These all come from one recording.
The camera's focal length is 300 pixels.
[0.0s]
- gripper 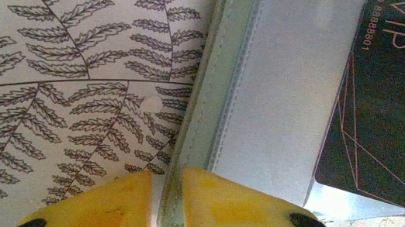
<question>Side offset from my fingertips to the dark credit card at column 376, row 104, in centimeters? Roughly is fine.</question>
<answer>8cm right</answer>
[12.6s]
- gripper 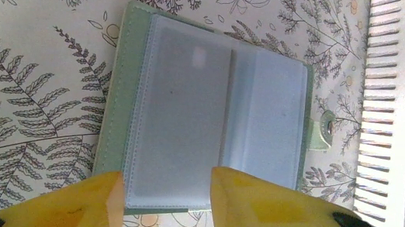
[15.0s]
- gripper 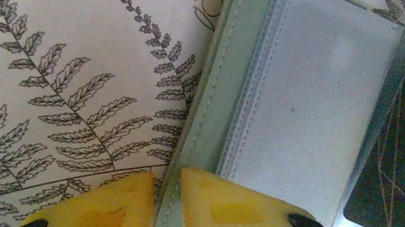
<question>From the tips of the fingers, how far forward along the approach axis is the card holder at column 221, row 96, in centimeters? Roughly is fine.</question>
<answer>1cm</answer>
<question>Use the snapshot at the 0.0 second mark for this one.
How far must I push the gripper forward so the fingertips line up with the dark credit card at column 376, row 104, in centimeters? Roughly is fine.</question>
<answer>3cm</answer>
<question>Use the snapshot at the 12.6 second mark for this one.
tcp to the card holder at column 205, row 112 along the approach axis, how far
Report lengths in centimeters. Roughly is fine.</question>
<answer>7cm</answer>
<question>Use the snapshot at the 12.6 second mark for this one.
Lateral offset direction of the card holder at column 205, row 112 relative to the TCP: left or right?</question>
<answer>right</answer>
